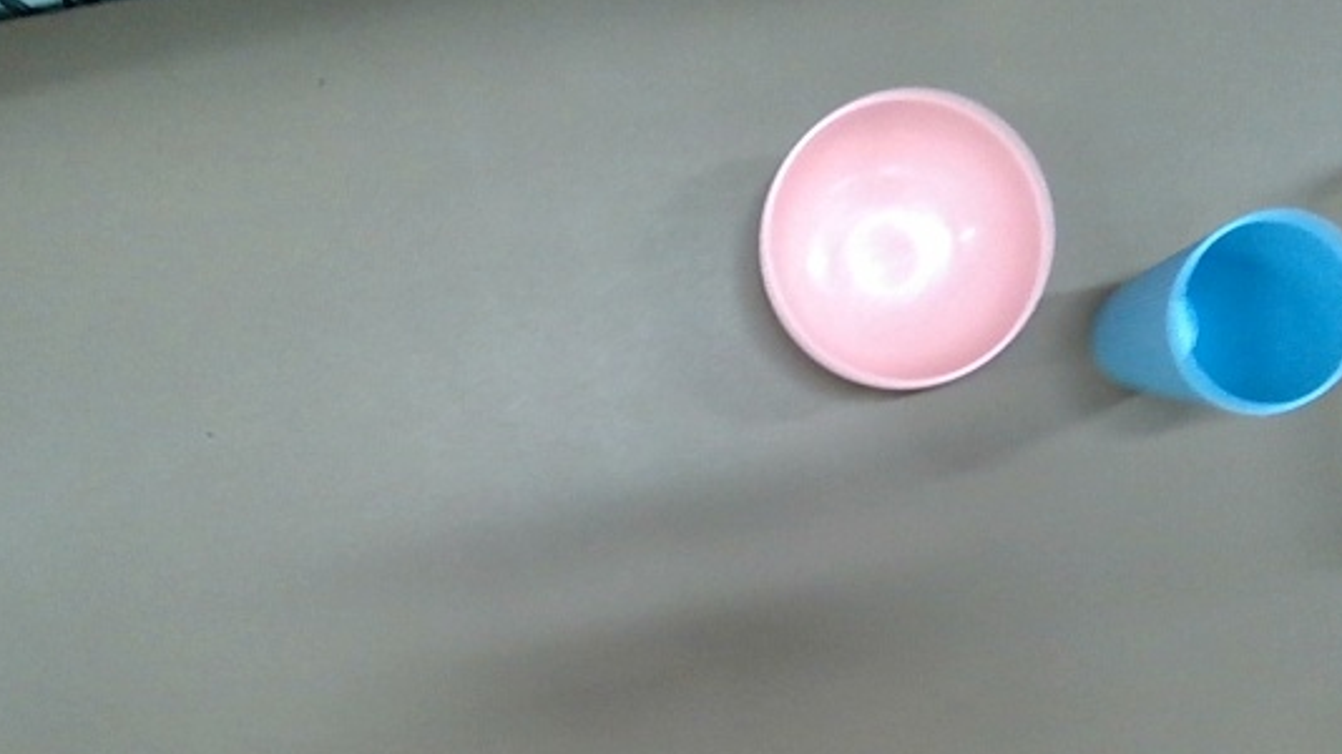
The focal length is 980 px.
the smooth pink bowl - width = 0.134 meters.
